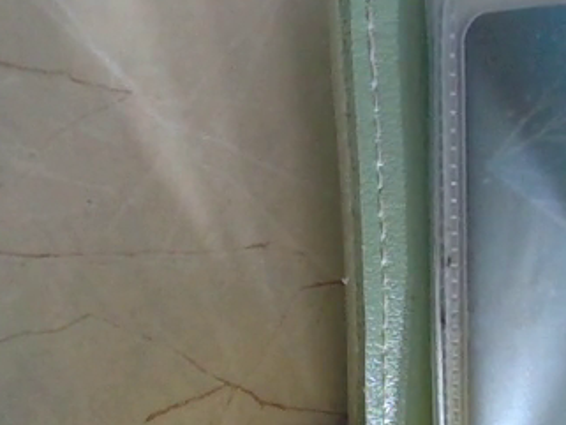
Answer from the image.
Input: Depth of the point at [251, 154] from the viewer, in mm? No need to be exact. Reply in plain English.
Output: Around 79 mm.
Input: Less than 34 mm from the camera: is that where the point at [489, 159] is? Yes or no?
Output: No.
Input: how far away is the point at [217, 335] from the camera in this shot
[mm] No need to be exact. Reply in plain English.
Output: Its depth is about 82 mm.
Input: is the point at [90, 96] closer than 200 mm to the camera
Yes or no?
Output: Yes.
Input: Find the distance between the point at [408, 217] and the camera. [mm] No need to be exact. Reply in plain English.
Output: Roughly 82 mm from the viewpoint.
